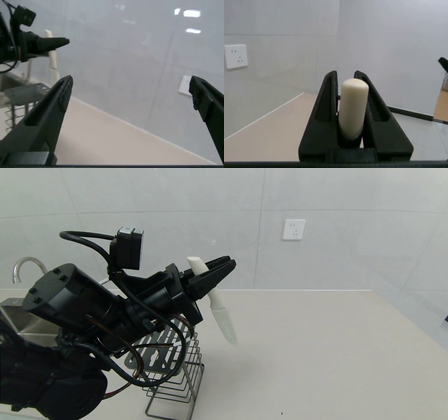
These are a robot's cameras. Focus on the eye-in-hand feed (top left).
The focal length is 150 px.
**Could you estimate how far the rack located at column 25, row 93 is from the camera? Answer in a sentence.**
From the look of it, the rack located at column 25, row 93 is 47 cm from the camera.

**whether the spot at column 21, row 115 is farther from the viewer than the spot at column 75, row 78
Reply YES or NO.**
NO.

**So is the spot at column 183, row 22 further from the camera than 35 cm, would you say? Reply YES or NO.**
YES.

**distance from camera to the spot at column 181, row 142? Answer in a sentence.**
The estimated depth of the spot at column 181, row 142 from the camera is 73 cm.

